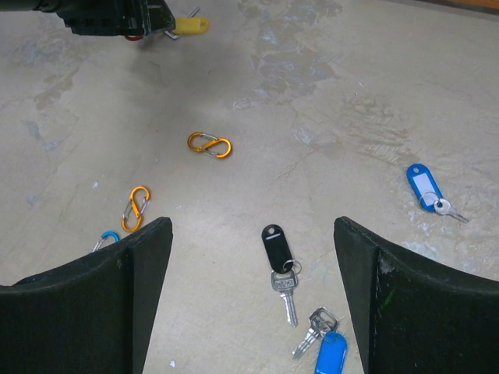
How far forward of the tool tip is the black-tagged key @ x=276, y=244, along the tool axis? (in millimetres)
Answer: 65 millimeters
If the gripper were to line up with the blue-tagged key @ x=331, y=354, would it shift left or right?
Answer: right
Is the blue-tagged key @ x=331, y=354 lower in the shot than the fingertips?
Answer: yes
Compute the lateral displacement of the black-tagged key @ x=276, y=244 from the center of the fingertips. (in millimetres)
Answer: right 22 millimeters
